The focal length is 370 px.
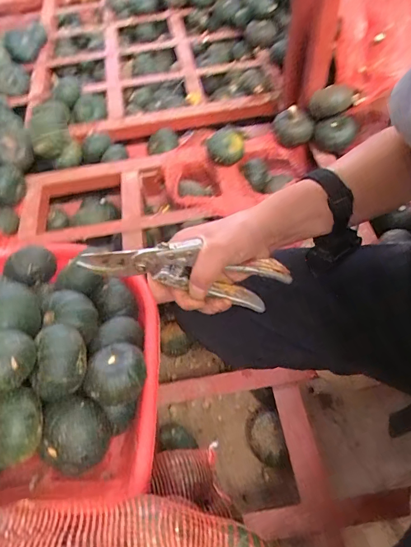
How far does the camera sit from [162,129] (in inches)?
46.58

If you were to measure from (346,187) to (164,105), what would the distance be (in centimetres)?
98.4

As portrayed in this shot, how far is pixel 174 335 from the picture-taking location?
2.684ft

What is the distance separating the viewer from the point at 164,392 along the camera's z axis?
0.692 metres

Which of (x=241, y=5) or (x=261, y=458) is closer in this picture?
(x=261, y=458)

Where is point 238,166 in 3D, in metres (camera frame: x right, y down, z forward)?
(0.092, -0.300, 1.032)

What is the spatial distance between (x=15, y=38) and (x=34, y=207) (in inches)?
37.35

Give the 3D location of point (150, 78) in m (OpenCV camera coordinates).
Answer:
(-0.201, -0.720, 1.352)

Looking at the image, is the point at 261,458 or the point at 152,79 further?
the point at 152,79

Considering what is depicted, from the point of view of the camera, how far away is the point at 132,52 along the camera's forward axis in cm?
150.6

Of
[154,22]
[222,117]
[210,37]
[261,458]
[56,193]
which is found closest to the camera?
[261,458]

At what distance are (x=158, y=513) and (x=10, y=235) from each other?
797mm

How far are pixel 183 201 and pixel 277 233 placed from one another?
2.140 feet

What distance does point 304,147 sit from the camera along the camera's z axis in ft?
3.346

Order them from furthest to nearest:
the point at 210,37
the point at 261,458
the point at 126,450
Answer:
the point at 210,37 > the point at 261,458 > the point at 126,450

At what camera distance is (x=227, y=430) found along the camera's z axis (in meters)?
0.785

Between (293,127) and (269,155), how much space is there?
0.100m

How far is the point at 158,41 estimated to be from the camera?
154.4 centimetres

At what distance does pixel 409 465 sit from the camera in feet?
2.381

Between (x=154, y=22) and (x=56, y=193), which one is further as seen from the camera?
(x=154, y=22)

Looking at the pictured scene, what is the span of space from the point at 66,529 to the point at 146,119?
1.127 m

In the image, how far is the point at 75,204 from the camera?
1.118 m

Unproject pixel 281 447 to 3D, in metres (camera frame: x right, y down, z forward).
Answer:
(0.146, 0.333, 0.702)
